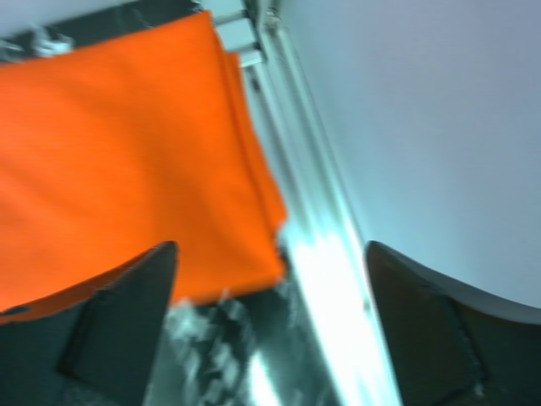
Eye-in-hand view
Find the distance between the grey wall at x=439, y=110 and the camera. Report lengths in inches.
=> 5.5 inches.
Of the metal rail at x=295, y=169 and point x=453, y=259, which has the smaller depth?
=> Point x=453, y=259.
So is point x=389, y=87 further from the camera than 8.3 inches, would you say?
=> No.
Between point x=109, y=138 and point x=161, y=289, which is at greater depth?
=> Point x=109, y=138.
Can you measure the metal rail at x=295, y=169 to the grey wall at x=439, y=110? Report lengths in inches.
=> 5.6 inches.
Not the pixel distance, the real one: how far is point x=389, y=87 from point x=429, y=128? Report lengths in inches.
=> 1.3 inches.
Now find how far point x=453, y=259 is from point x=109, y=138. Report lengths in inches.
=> 8.8 inches.
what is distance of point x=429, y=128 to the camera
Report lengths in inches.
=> 5.9 inches.
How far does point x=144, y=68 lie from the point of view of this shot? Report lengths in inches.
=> 9.2 inches.
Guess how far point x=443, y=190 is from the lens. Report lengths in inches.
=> 6.1 inches.
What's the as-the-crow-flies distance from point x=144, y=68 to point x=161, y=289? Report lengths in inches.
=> 6.8 inches.
